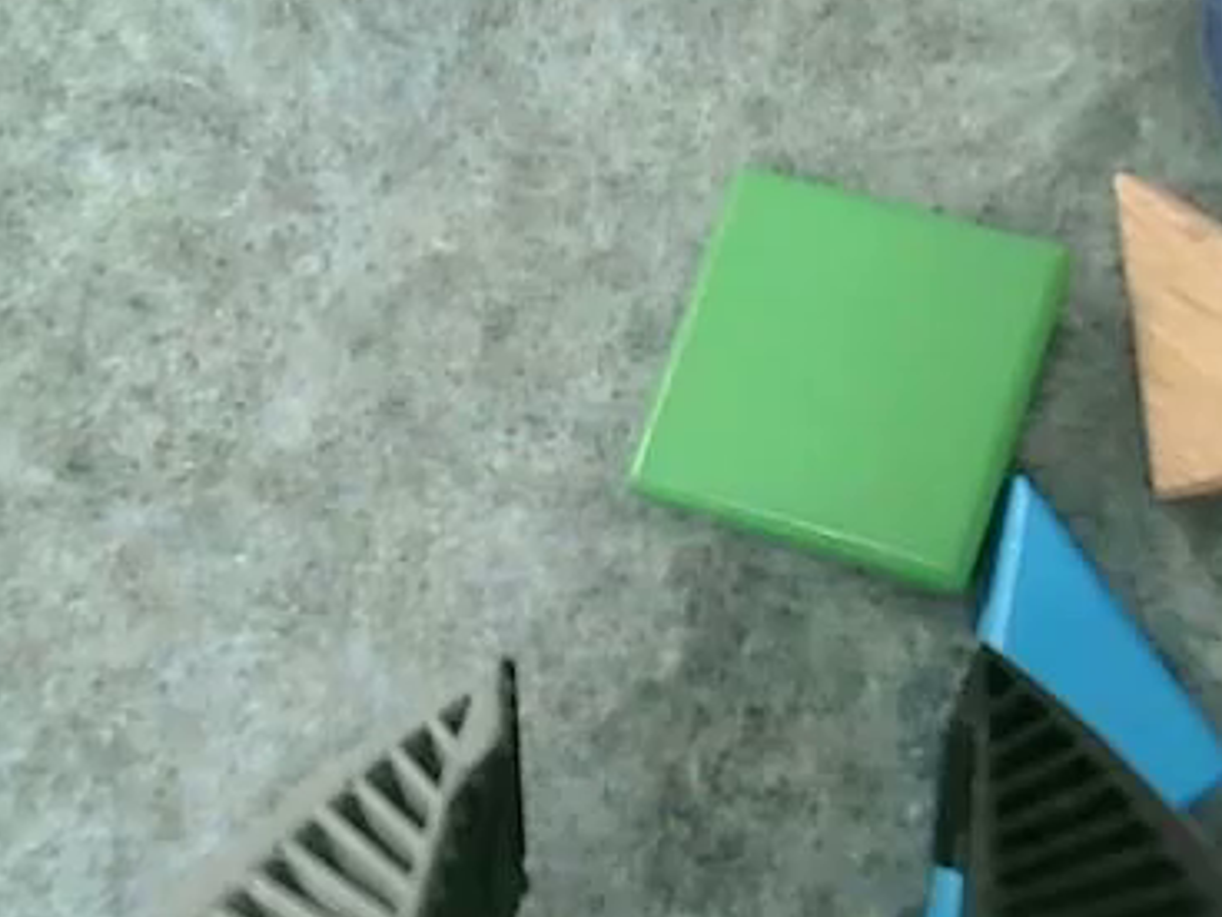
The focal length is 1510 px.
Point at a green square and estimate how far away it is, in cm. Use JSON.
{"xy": [841, 400], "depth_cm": 13.6}
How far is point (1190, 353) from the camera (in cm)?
13.2
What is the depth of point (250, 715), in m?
0.143
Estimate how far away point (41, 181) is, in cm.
15.6
